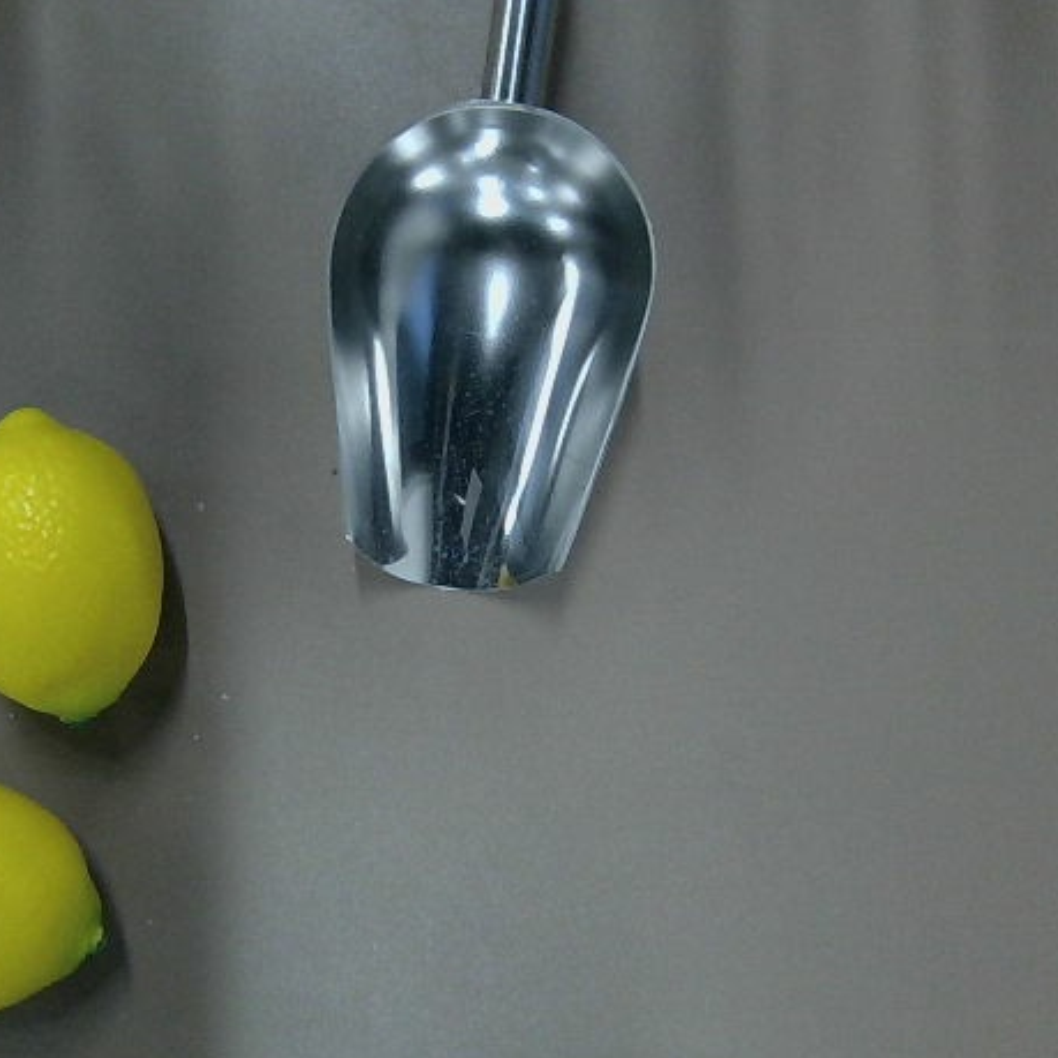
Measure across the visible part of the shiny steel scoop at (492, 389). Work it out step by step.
Real size ≈ 16.7 cm
Edges: (492, 42), (492, 586)
Size in pixels = 586 − 42 = 544 px
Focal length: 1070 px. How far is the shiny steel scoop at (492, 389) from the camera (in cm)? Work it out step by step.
Distance from the camera = focal length × real size / size in pixels = 1070 × 16.7 / 544 = 32.8 cm
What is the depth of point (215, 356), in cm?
35.8
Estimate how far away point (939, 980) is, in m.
0.37
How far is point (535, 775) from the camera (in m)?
0.36
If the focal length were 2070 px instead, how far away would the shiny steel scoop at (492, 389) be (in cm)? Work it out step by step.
Distance from the camera = focal length × real size / size in pixels = 2070 × 16.7 / 544 = 63.5 cm
